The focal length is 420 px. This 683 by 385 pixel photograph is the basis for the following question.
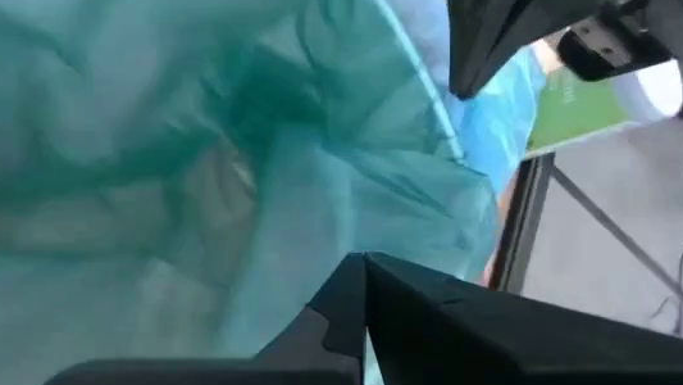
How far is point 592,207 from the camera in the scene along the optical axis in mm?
2231

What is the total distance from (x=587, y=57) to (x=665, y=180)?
3.073 m

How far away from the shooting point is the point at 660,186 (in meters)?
2.655

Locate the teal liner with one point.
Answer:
(168, 155)

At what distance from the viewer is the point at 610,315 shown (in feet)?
6.928

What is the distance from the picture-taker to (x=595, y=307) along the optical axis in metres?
2.063

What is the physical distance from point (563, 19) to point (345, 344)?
227mm

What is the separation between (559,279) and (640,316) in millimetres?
683

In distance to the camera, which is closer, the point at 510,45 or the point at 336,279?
the point at 336,279

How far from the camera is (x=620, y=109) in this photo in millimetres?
499

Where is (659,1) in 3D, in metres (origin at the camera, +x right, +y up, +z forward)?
(0.163, 0.098, 0.221)

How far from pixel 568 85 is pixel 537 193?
193 mm

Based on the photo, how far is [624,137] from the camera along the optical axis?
2548 mm

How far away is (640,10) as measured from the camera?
0.227m

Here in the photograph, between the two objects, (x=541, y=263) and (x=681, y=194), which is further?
(x=681, y=194)

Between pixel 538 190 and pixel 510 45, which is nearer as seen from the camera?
pixel 510 45

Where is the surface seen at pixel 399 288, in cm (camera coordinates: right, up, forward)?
(1.1, -1.9, 8.4)

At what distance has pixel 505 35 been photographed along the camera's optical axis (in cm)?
21.7
